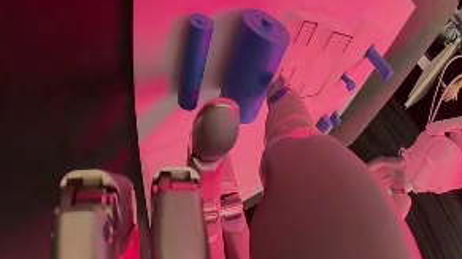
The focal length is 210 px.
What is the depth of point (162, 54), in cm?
11.0
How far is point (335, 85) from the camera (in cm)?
27.9
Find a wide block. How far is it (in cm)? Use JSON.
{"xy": [257, 57], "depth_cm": 11.9}
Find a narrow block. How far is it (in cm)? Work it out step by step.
Location: (194, 61)
Edges: (188, 110), (200, 14)
Apparent size = √((200 - 188)² + (110 - 14)²) = 97 px
Actual size ≈ 5.0 cm
Distance from the camera = focal length × actual size / apparent size = 210 × 5.0 / 97 = 10.8 cm
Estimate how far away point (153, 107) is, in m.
0.131
